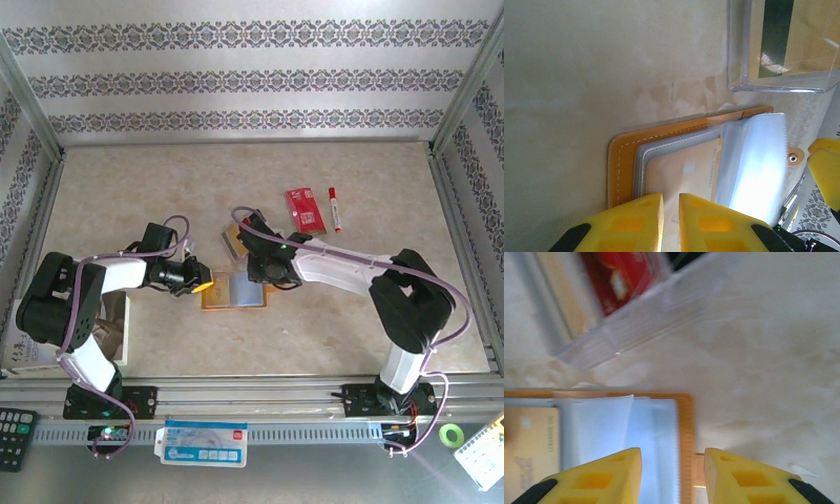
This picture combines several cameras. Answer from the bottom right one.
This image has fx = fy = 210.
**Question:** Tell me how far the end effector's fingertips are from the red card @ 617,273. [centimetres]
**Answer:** 8.5 cm

